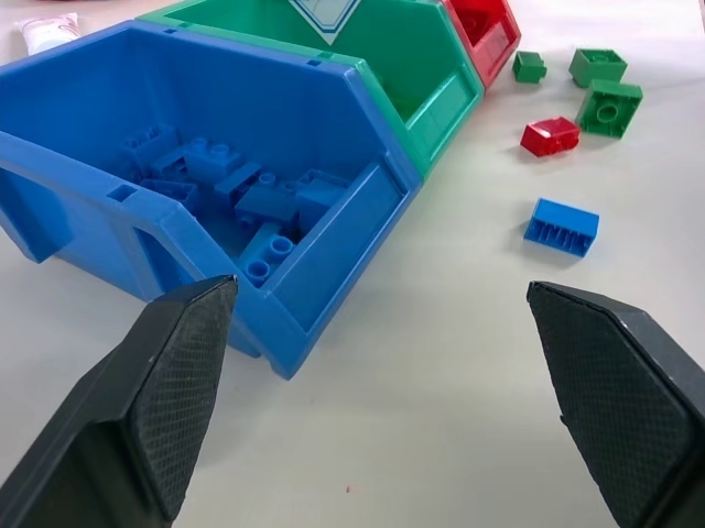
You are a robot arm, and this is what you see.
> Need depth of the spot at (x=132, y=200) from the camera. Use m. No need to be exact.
0.13m
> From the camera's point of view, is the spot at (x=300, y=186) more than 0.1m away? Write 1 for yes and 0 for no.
1
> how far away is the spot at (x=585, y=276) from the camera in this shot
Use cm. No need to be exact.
21cm
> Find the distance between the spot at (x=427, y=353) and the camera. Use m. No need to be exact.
0.18m
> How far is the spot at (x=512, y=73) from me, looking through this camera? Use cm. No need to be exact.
38cm
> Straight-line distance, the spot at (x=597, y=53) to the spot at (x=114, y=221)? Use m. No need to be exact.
0.40m
